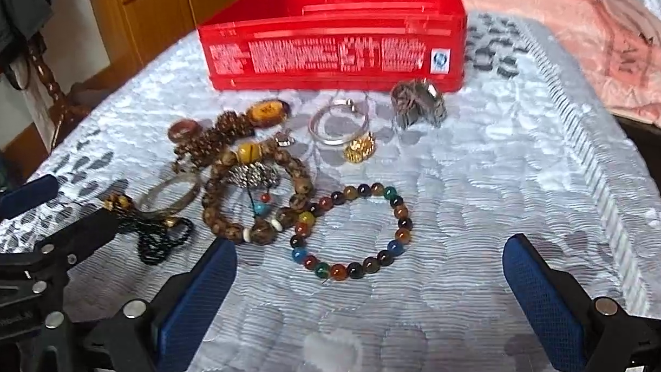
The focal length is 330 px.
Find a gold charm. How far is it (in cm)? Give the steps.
Position in the image: (359, 147)
Edges: (344, 157), (375, 141)
Apparent size = √((375 − 344)² + (157 − 141)²) = 35 px
Real size ≈ 2.4 cm
Depth = focal length × real size ÷ apparent size = 330 × 2.4 ÷ 35 = 22.6 cm
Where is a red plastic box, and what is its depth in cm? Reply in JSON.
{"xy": [333, 34], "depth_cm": 26.0}
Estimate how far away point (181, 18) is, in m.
1.465
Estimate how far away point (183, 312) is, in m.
0.067
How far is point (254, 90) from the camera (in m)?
0.307
